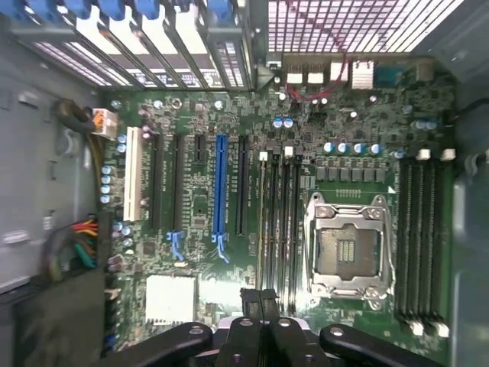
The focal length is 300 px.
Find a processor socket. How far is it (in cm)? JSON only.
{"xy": [348, 256], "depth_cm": 26.8}
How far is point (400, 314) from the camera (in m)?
0.262
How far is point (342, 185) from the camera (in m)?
0.272
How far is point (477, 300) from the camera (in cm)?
23.3
